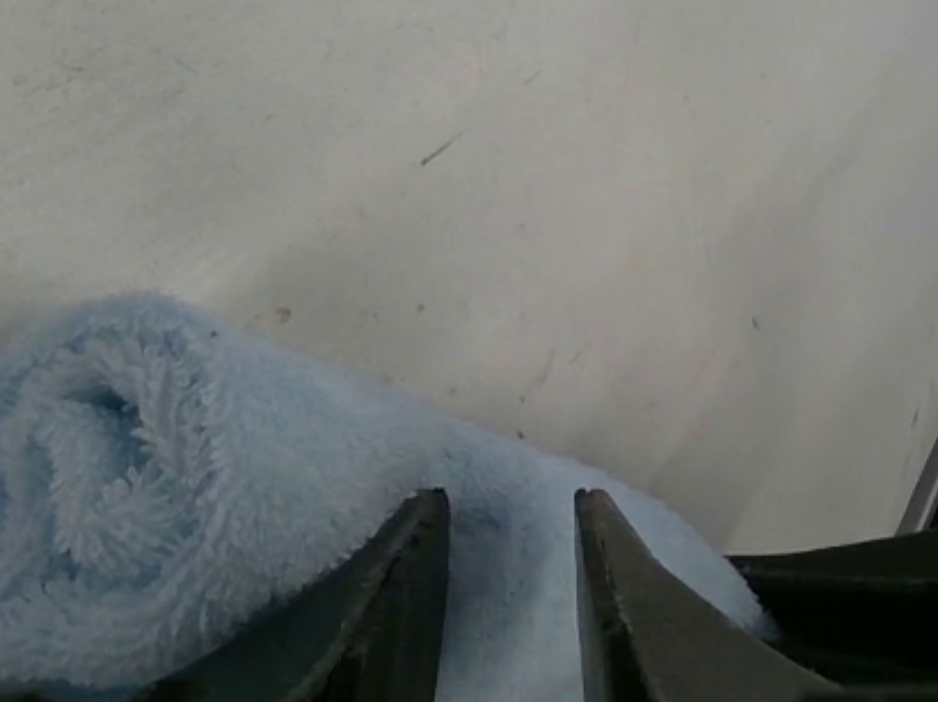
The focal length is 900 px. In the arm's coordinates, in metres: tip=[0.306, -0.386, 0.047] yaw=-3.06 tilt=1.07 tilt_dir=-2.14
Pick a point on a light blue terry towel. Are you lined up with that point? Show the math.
Light blue terry towel: pixel (147, 472)
Going straight down, the gripper lands at: (456, 487)
Gap right in the image ≈ -0.052 m
Gap up in the image ≈ 0.009 m
Image right, in the arm's axes = (cos(yaw), sin(yaw)) = (cos(-3.06), sin(-3.06)) = (-0.997, -0.082)
Image up, in the arm's axes = (-sin(yaw), cos(yaw)) = (0.082, -0.997)
Move = gap right × image right + gap up × image up = -0.052 × (-0.997, -0.082) + 0.009 × (0.082, -0.997) = (0.053, -0.005) m
Target = tip + move = (0.306, -0.386) + (0.053, -0.005) = (0.359, -0.391) m
Distance to move = √(0.053² + (-0.005)²) = 0.053 m
Lined up (within 0.02 m)? 0.053 ≥ 0.02, so no
